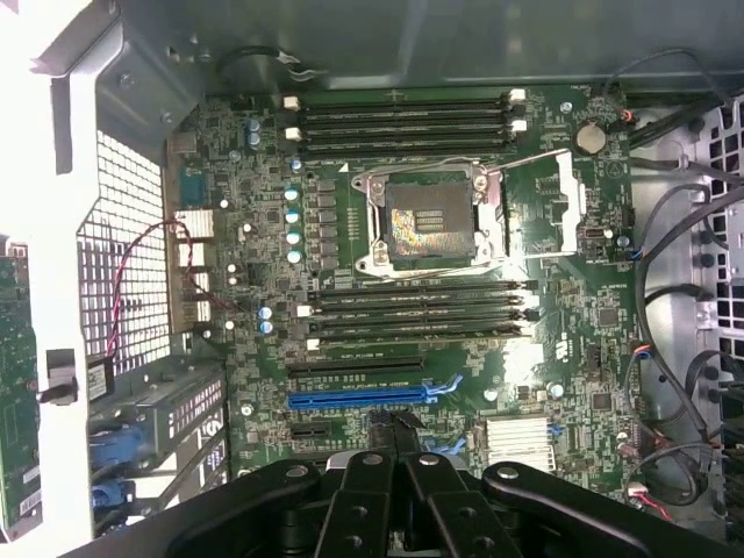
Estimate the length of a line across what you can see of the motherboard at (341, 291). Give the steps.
True span ~ 30.0 cm
Edges: (183, 293), (632, 290)
Span in pixels = sqrt((632 - 183)**2 + (293 - 290)**2) = 449 px
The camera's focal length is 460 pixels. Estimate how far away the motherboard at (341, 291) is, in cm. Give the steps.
Depth = focal length * true span / span in pixels = 460 * 30.0 / 449 = 30.7 cm
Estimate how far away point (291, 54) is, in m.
0.27
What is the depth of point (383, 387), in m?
0.31
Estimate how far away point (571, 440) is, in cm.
31.4
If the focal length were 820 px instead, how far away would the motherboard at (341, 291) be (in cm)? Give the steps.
Depth = focal length * true span / span in pixels = 820 * 30.0 / 449 = 54.8 cm
